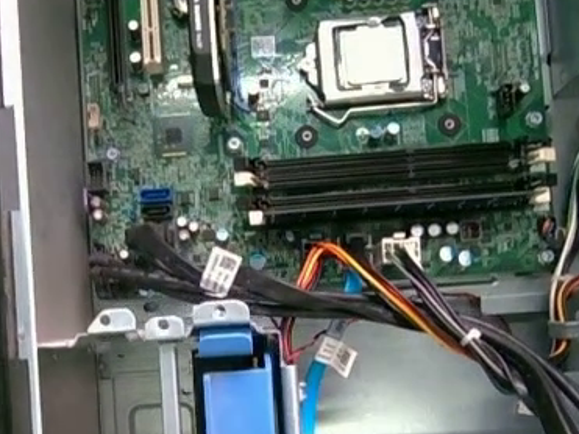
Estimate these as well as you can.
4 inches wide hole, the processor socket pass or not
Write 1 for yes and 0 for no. 1
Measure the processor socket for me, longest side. End to end, the processor socket spans about 3.0 inches.
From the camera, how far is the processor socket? Relative to the camera, the processor socket sits at a depth of 12.8 inches.
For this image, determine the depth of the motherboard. The estimated depth of the motherboard from the camera is 13.0 inches.
